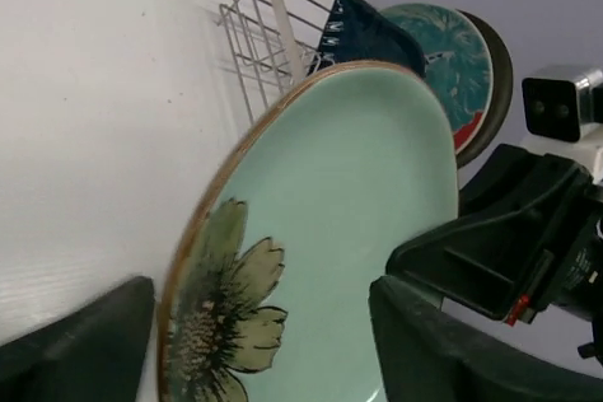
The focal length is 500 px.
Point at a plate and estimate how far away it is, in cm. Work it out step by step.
Location: (470, 70)
Edge pixels: (431, 4), (495, 133)
Span in the image = √((495 - 431)² + (133 - 4)²) = 144 px
Physical span ≈ 17.2 cm
Depth = focal length × physical span / span in the image = 500 × 17.2 / 144 = 59.7 cm
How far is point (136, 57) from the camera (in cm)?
45.5
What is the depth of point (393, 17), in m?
0.616
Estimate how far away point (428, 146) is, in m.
0.241
